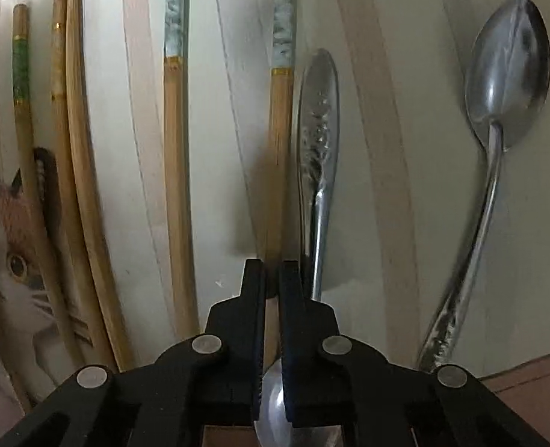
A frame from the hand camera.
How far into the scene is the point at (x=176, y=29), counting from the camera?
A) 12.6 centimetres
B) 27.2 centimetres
A
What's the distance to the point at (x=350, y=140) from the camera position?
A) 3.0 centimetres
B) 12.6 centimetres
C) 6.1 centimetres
B
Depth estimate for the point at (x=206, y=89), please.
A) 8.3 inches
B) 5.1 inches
B
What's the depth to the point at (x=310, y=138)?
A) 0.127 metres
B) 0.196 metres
A
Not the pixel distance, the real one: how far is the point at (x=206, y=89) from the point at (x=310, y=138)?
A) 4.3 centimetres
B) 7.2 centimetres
A
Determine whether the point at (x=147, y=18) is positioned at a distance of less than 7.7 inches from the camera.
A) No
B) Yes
B
